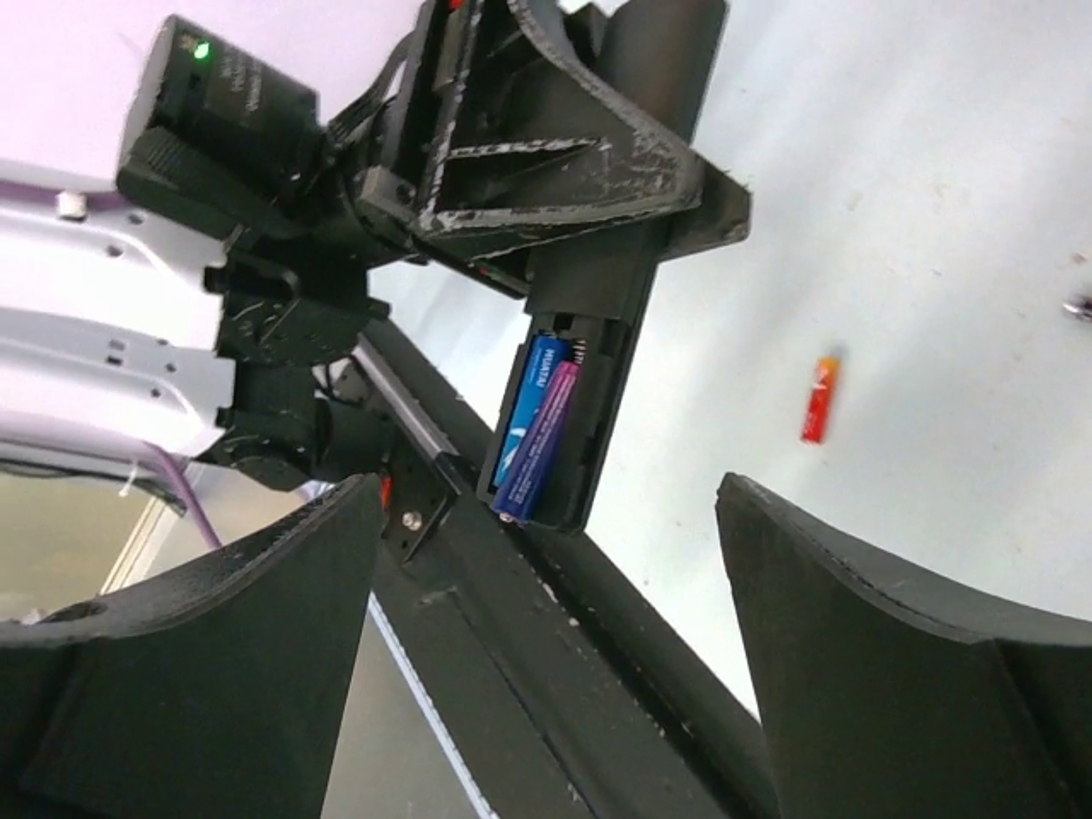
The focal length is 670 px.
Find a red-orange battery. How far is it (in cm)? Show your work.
Location: (821, 398)
Endpoints: (811, 443), (830, 356)
Size in the image = sqrt((830 - 811)^2 + (443 - 356)^2) = 89 px
Physical size: about 4.4 cm
Distance from the camera = focal length * physical size / size in the image = 670 * 4.4 / 89 = 33.1 cm
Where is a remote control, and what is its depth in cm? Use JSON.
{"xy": [623, 325], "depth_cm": 16.7}
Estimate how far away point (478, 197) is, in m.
0.19
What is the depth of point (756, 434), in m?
0.35
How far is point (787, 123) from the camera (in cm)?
38.3
